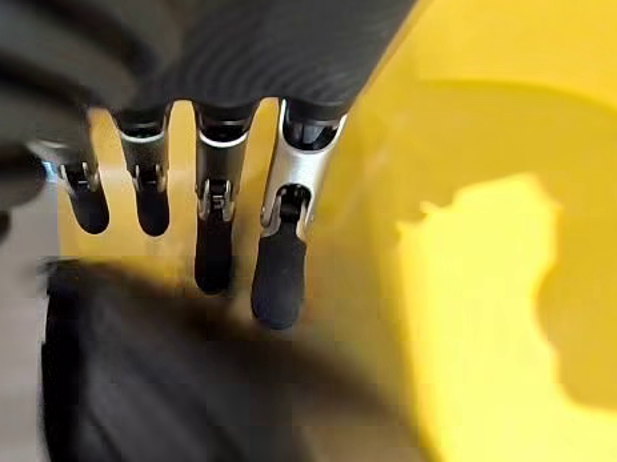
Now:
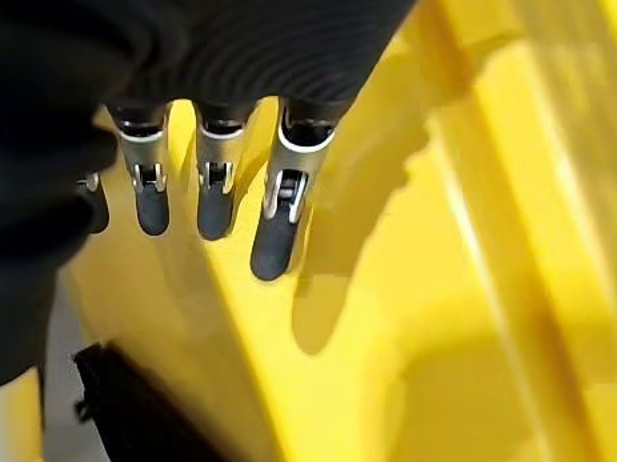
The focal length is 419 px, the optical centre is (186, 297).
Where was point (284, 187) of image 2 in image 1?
on the gripper
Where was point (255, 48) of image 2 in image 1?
on the gripper
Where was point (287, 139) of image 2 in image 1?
on the gripper
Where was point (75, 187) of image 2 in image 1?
on the gripper
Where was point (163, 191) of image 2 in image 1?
on the gripper
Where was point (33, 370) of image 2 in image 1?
on the gripper
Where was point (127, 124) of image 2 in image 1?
on the gripper
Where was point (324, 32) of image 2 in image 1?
on the gripper
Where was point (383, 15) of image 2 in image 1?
on the gripper
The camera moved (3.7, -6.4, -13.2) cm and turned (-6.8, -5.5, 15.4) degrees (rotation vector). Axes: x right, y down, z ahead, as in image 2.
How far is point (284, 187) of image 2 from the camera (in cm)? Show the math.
Same point in image 1: it moves with the camera, so can't triangulate
Depth by eye ≈ 11.8 cm
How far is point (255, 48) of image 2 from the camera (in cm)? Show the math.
Same point in image 1: it moves with the camera, so can't triangulate
Depth by eye ≈ 6.8 cm
